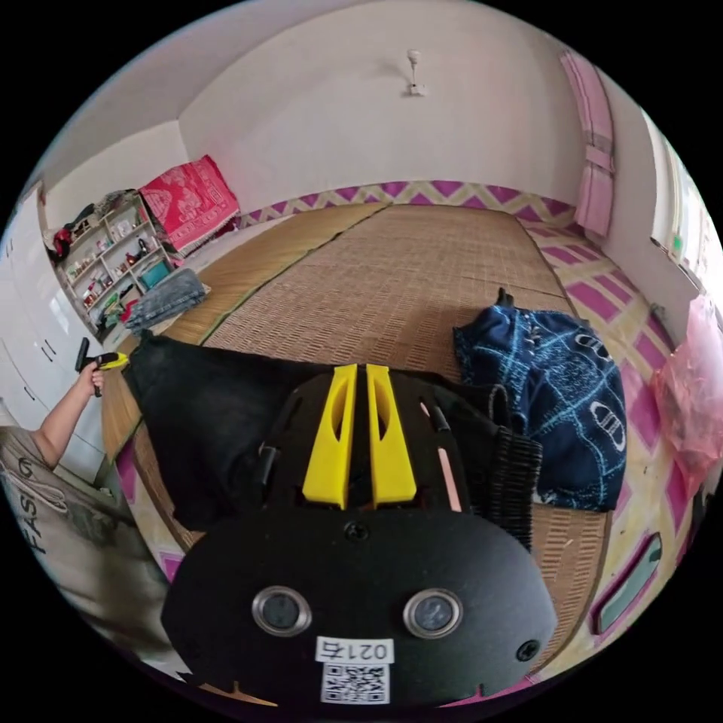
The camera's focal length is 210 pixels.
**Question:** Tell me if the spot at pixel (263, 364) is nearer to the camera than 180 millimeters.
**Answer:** Nope

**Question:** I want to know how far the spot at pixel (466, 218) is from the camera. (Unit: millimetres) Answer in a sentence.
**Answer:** The spot at pixel (466, 218) sits 1003 millimeters from the camera.

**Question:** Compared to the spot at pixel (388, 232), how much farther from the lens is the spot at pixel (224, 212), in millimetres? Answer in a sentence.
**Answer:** Along the optical axis, the spot at pixel (224, 212) is offset behind the spot at pixel (388, 232) by 930 millimeters.

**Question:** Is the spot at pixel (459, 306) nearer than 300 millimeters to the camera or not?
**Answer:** Nope

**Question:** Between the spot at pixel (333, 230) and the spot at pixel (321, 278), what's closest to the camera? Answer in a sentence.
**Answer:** Of the spot at pixel (333, 230) and the spot at pixel (321, 278), nearest the camera position is the spot at pixel (321, 278).

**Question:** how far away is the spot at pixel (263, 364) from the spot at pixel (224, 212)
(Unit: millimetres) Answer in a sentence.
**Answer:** Measured point to point, the spot at pixel (224, 212) and the spot at pixel (263, 364) are 2807 millimeters apart.

